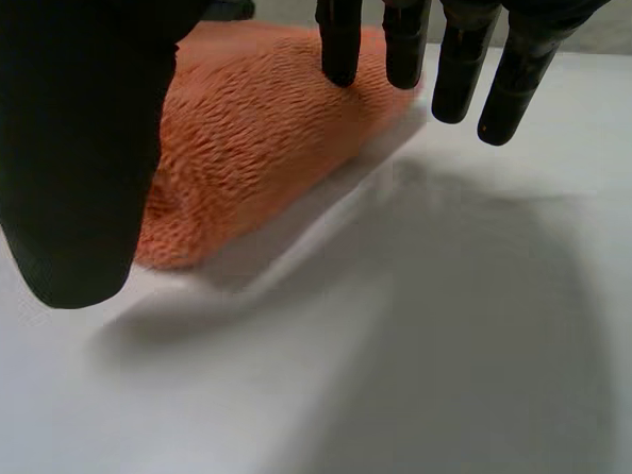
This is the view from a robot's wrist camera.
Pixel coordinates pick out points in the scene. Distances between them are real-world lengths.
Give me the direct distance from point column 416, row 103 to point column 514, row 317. roughly 209 millimetres
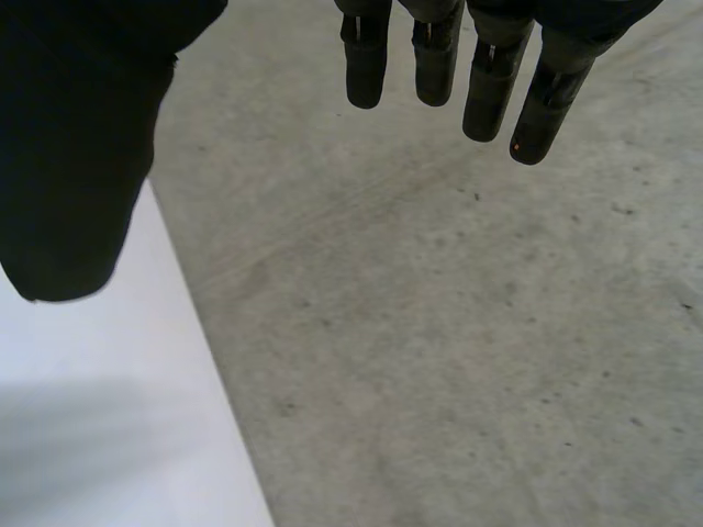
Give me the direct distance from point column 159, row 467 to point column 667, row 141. roughly 688 millimetres
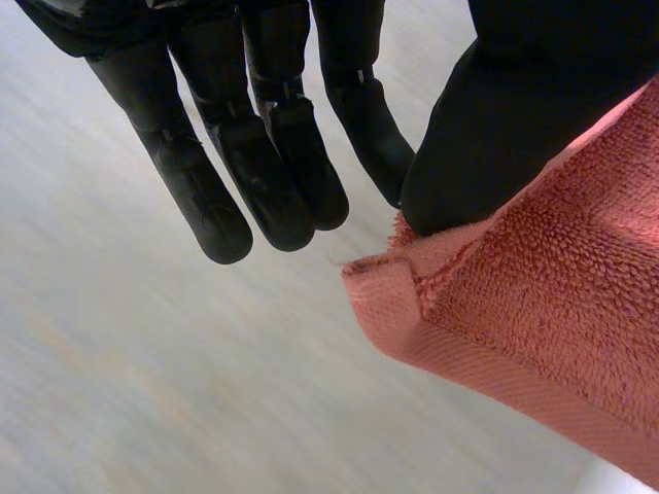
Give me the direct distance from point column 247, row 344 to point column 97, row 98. roughly 422 millimetres
